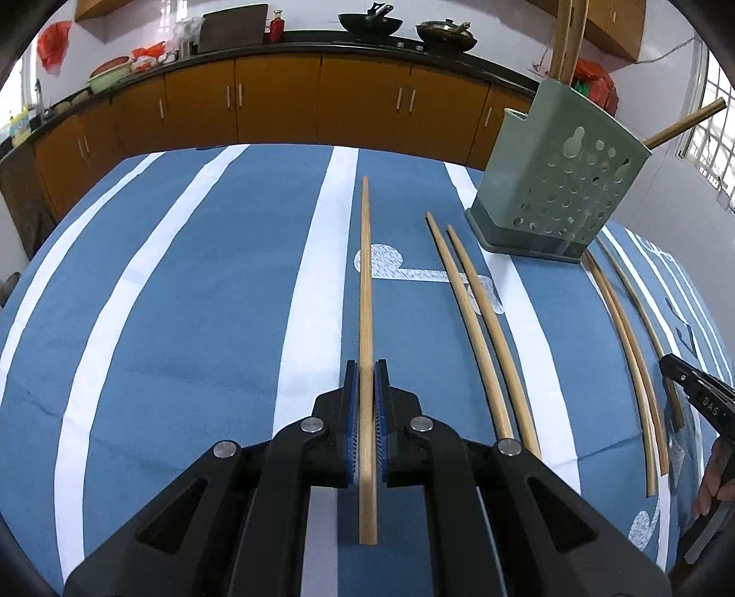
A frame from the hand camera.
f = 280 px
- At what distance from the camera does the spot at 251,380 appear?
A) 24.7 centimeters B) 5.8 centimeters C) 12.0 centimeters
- C)
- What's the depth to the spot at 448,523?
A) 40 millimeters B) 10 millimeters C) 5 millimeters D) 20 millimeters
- A)
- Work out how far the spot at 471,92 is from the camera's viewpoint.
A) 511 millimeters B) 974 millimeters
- B)
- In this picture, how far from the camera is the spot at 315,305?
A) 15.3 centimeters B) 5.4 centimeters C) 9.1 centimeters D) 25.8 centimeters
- A)
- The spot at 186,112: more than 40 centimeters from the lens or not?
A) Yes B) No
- A)
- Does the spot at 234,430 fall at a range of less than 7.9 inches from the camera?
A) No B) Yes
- B)
